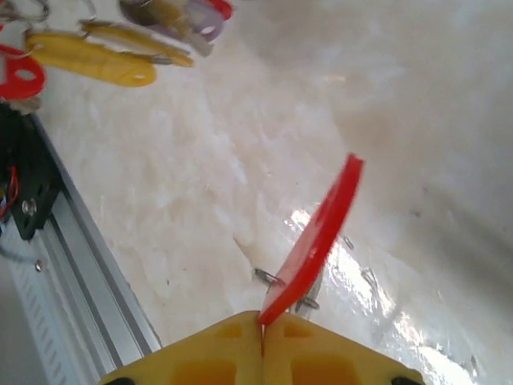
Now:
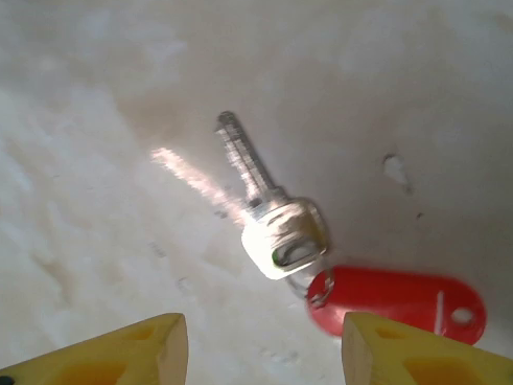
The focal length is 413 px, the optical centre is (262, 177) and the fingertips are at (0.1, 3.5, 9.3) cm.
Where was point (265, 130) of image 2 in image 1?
[470, 141]
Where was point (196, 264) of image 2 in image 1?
[383, 256]
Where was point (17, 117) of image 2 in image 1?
[248, 125]
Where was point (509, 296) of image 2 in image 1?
out of view
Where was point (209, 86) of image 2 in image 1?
[420, 103]
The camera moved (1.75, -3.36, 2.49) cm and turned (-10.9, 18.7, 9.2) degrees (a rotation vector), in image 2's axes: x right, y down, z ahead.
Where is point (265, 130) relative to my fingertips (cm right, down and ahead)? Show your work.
Same point in image 1: (470, 141)
Lens distortion: small
Without the rotation = (470, 141) rotated by (10.9, -18.7, -9.2) degrees = (312, 46)
Disparity in y = 46 - 130 = -84 px
Pixels from centre = 46 - 177 = -131 px
Depth = (focal length × move down - pixels from centre × move ahead) / disparity = (413 × (-3.36) - (-131) × 2.49) / (-84) = (-1387.68 - (-326.19)) / (-84) = -1061.49 / (-84) = 12.6 cm
Right of the camera = (x - centre x) × depth / focal length = (265 - 262) × 12.6 / 413 = 0.1 cm
Down from the camera = (y - centre y) × depth / focal length = (130 - 177) × 12.6 / 413 = -1.4 cm
Offset = (right, down, depth) - fingertips = (0.1, -1.4, 12.6) - (0.1, 3.5, 9.3) = (0.0, -4.9, 3.3) cm
If I closed now, would that point be between the fingertips? no
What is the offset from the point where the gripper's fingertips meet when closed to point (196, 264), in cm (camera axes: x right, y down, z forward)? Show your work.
Same point in image 1: (383, 256)
Lens distortion: small
Without the rotation = (383, 256) rotated by (10.9, -18.7, -9.2) degrees = (249, 166)
Disparity in y = 166 - 264 = -98 px
Pixels from centre = 166 - 177 = -11 px
Depth = (focal length × move down - pixels from centre × move ahead) / disparity = (413 × (-3.36) - (-11) × 2.49) / (-98) = (-1387.68 - (-27.39)) / (-98) = -1360.29 / (-98) = 13.9 cm
Right of the camera = (x - centre x) × depth / focal length = (196 - 262) × 13.9 / 413 = -2.2 cm
Down from the camera = (y - centre y) × depth / focal length = (264 - 177) × 13.9 / 413 = 2.9 cm
Offset = (right, down, depth) - fingertips = (-2.2, 2.9, 13.9) - (0.1, 3.5, 9.3) = (-2.3, -0.6, 4.6) cm
If I closed now, would that point be between the fingertips? no
